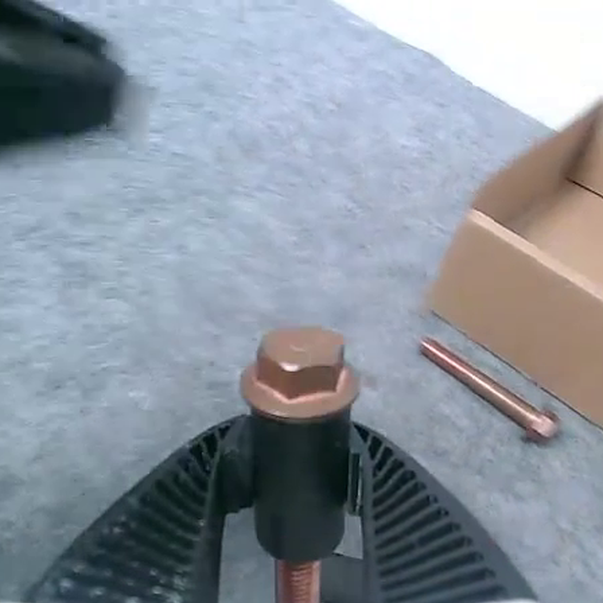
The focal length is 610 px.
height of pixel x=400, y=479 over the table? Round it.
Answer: around 0.14 m
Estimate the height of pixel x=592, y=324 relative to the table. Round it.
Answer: around 0.05 m
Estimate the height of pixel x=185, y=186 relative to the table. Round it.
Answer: around 0.00 m
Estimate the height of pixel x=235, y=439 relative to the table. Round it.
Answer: around 0.14 m
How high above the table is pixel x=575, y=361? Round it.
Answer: around 0.03 m
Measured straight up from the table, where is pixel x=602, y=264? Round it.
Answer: around 0.00 m
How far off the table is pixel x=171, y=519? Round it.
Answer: around 0.15 m
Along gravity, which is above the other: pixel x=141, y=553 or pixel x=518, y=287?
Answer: pixel x=141, y=553
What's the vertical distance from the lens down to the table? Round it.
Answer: around 0.24 m
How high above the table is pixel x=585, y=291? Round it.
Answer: around 0.07 m
